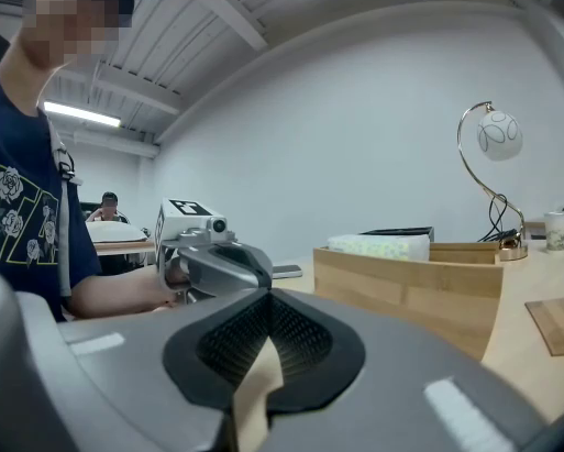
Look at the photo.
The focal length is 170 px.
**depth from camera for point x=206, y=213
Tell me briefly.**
9.1 inches from the camera.

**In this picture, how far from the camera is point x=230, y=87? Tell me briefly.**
About 60.1 inches from the camera.

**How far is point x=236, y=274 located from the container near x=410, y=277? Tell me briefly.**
Best guess: 6.1 inches.

